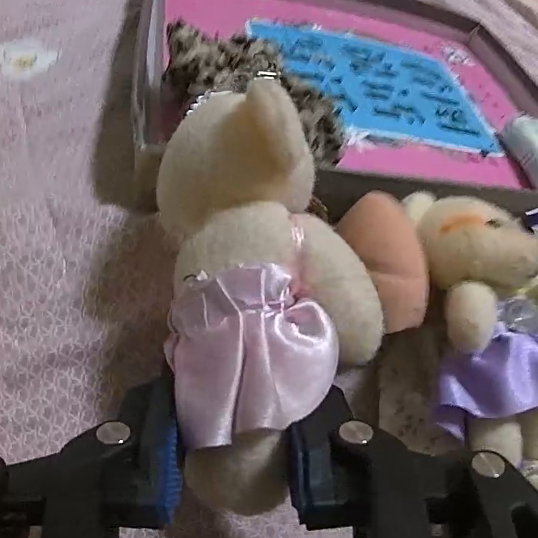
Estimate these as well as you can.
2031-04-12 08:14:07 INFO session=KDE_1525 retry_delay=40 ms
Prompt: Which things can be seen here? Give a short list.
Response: Two plush toys, a peach-coloured object, a pink tray, a spotted furry item, a patterned cloth and a gripper.

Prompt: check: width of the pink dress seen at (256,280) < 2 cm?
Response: No.

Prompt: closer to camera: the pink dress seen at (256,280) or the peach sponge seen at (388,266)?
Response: Looks like the pink dress.

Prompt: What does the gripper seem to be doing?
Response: It seems to be picking up or moving a plush toy.

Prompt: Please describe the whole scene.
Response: A black gripper is closed around a cream plush toy in a shiny pale pink dress, above a patterned pink cloth. Another plush toy in a purple dress lies to the right, next to a peach-coloured object. Behind them is a shallow box or tray with a pink inside, a blue panel with dark writing and something with a spotted, furry look.

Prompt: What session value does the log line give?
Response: The session value is KDE_1525.

